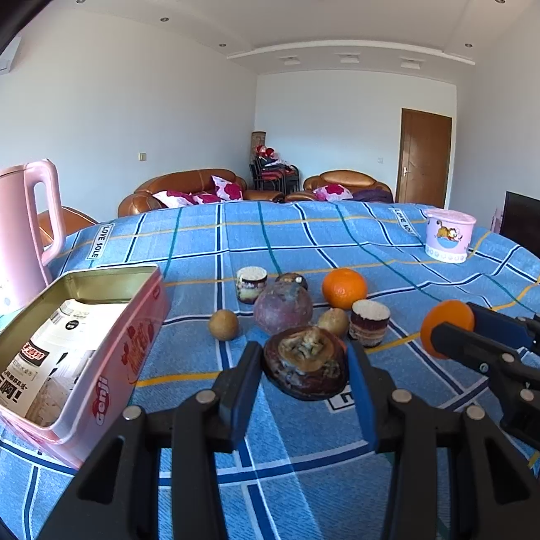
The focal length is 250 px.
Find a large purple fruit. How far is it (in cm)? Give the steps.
Position in the image: (284, 306)
Edges: (254, 314), (311, 298)
Span in the image = √((311 - 254)² + (314 - 298)²) = 59 px
True span ≈ 4.8 cm
Depth = focal length × true span / span in the image = 250 × 4.8 / 59 = 20.3 cm
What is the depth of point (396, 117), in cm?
335.7
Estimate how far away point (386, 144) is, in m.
3.606
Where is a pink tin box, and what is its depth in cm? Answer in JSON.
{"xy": [99, 394], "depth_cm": 10.2}
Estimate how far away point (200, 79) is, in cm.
241.3
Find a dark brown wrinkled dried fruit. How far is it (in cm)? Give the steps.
Position in the image: (303, 359)
Edges: (263, 363), (346, 363)
Span in the image = 346 - 263 = 83 px
True span ≈ 3.6 cm
Depth = focal length × true span / span in the image = 250 × 3.6 / 83 = 10.8 cm
